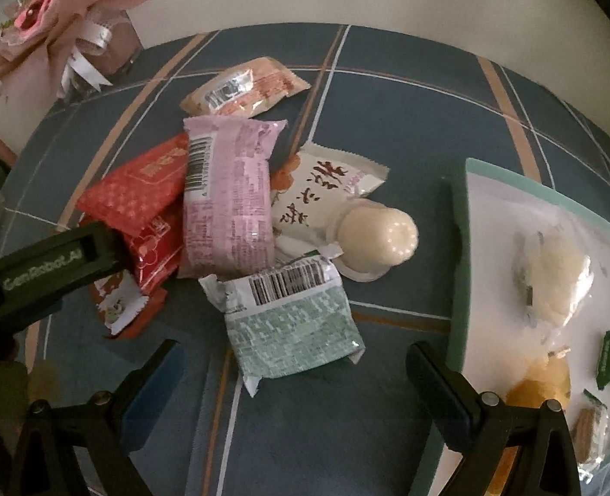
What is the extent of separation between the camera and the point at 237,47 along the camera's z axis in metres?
0.27

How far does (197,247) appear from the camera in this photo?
0.13m

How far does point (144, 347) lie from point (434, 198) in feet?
0.73

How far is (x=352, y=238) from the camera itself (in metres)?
0.13

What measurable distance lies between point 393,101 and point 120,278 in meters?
0.26

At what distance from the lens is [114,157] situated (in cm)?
21.4

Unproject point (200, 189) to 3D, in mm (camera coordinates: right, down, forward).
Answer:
(-55, -32, 131)

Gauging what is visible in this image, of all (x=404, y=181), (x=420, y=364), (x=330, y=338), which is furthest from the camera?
(x=404, y=181)

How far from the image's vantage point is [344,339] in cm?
11.8

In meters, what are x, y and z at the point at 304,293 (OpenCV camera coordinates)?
(0.000, 0.020, 0.116)

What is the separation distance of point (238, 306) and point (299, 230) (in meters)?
0.06

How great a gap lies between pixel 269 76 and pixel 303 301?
186mm

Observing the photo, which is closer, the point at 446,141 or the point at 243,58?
the point at 446,141

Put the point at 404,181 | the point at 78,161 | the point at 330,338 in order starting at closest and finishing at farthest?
the point at 330,338 → the point at 404,181 → the point at 78,161

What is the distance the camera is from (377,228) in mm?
121

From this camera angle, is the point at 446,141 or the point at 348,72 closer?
the point at 446,141

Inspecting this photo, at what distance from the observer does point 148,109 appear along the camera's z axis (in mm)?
239

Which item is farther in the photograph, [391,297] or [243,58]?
[243,58]

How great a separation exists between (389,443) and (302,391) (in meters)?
0.06

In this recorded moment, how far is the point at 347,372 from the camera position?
0.13 metres

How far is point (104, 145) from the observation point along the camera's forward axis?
0.743ft

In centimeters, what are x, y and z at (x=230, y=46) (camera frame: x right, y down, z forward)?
(-9.8, -28.0, 27.8)

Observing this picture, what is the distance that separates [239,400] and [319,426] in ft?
0.16
